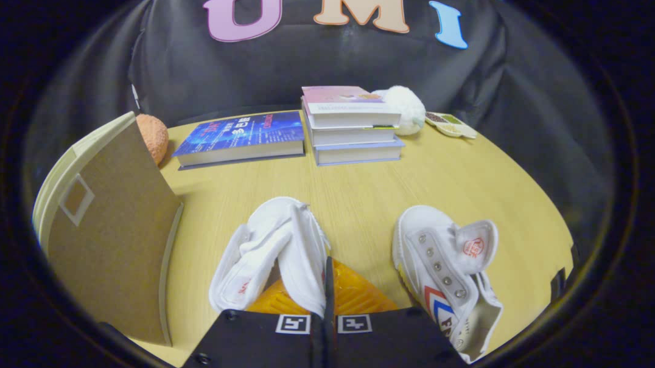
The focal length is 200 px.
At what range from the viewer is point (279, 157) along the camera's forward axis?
35.9 cm

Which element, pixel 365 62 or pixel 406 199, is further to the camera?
pixel 365 62

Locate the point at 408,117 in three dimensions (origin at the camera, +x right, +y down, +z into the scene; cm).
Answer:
(17.5, -16.5, 38.7)

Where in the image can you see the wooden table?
(368, 190)

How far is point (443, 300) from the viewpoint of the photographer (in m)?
0.11

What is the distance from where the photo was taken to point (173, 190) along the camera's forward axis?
0.914 feet

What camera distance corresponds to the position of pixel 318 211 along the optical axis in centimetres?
26.0

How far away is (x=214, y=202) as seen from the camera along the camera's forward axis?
26.6 centimetres

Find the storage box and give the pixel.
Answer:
[106,232]

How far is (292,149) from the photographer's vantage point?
35.6 centimetres

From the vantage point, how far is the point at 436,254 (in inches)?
5.57

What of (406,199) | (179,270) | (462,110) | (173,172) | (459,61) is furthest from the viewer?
(462,110)

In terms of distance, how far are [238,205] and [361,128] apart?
24.0 centimetres

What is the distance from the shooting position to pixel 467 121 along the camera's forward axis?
0.73m

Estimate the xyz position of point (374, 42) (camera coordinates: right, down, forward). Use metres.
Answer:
(0.169, -0.573, 0.516)

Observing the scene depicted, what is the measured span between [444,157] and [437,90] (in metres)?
0.49

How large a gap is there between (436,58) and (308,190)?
792mm

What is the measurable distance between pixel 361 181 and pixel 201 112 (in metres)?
0.68

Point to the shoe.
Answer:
(274,250)

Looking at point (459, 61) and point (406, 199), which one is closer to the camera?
point (406, 199)
